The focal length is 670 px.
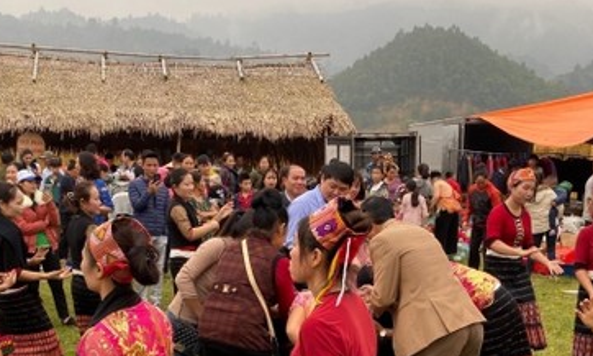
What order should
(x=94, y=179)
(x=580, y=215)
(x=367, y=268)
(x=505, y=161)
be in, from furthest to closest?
(x=505, y=161)
(x=580, y=215)
(x=94, y=179)
(x=367, y=268)

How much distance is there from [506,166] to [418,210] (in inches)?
304

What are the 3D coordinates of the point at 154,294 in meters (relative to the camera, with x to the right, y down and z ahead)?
(-1.55, 1.27, 7.17)

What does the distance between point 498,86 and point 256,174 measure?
4193 cm

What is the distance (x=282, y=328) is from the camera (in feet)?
14.2

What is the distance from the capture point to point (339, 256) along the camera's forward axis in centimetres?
242

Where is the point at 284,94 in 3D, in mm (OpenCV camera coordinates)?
(-348, -2300, 18693)

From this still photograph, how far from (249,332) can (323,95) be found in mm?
15299

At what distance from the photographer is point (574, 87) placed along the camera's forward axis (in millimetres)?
54646

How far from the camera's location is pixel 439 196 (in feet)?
35.4

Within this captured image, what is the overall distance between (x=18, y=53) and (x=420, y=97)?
38.6 meters

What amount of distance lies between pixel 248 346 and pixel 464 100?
1916 inches

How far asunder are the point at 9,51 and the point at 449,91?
38384 mm

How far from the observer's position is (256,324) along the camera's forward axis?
387 centimetres

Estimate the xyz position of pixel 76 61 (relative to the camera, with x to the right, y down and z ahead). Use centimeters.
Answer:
(-595, -312, 1811)

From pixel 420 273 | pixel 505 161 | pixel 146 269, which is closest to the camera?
pixel 146 269

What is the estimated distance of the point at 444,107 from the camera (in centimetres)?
5125

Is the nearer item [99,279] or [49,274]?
[99,279]

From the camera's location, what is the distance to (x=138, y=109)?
16.9m

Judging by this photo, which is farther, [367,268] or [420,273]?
[367,268]

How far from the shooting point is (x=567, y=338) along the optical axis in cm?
719

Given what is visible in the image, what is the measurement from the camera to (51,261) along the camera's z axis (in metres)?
5.70

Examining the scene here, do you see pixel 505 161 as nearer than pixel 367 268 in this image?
No
